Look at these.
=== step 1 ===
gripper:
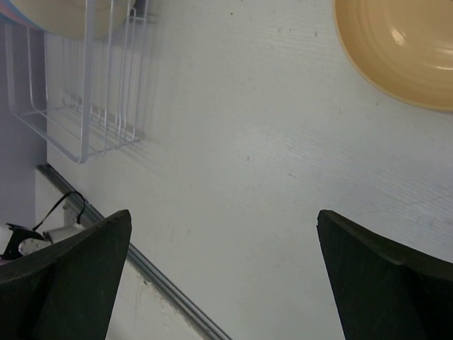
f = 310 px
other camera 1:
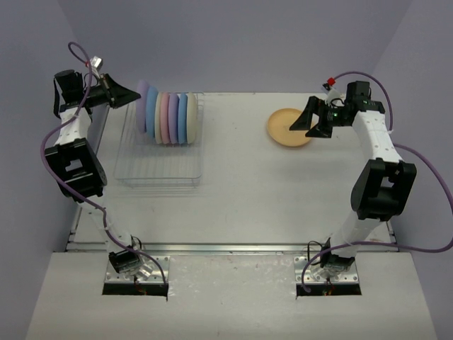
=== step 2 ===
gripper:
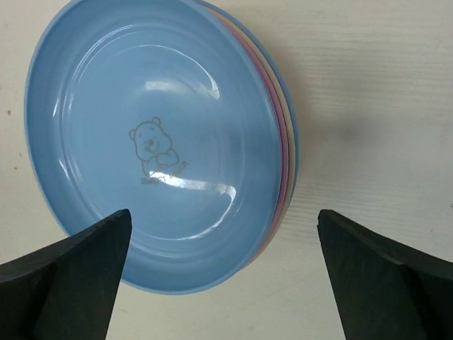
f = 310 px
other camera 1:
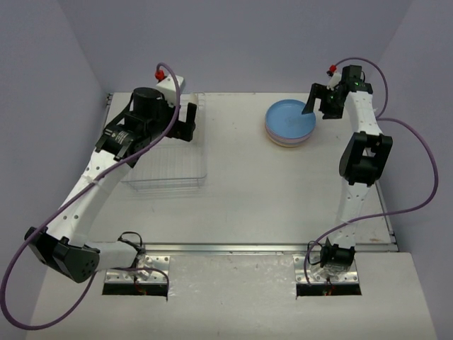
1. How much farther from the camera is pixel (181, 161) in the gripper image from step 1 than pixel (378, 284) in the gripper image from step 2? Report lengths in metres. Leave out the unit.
0.377
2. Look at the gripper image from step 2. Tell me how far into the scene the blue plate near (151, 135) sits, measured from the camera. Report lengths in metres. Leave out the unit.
0.226
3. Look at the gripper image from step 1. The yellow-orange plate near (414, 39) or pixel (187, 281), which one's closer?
yellow-orange plate near (414, 39)
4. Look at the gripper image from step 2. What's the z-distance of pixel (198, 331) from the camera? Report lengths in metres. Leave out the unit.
0.325
